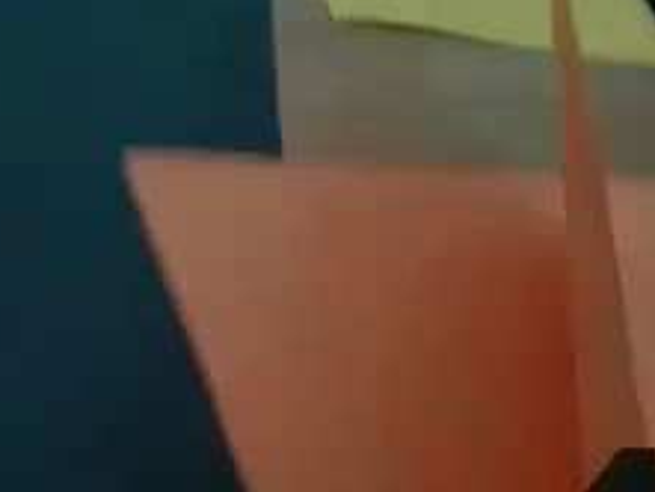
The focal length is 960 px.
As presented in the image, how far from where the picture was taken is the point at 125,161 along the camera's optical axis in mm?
242

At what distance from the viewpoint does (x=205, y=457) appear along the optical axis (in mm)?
209

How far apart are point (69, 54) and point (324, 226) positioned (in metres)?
0.071

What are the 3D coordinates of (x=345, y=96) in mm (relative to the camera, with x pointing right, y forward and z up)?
(7, 299, 44)

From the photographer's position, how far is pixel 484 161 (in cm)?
32.0

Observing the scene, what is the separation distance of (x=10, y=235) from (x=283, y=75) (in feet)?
0.329

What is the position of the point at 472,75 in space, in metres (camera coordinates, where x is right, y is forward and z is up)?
(0.052, 0.345, 0.061)

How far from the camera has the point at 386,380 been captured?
24.4 centimetres

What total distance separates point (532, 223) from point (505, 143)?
36 millimetres

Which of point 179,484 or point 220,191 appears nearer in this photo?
point 179,484

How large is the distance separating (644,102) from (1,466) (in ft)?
1.044

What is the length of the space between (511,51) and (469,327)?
0.142m

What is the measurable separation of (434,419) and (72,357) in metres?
0.087

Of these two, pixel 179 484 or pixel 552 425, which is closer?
pixel 179 484

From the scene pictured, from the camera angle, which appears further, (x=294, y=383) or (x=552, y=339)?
(x=552, y=339)

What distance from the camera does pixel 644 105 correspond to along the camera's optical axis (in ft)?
1.357

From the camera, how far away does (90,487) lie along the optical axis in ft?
0.637

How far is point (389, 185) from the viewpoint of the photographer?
287 millimetres

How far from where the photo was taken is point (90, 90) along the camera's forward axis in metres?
0.248

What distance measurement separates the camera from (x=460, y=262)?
284mm

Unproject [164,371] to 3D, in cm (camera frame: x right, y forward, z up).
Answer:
(-3.3, 21.6, -2.7)
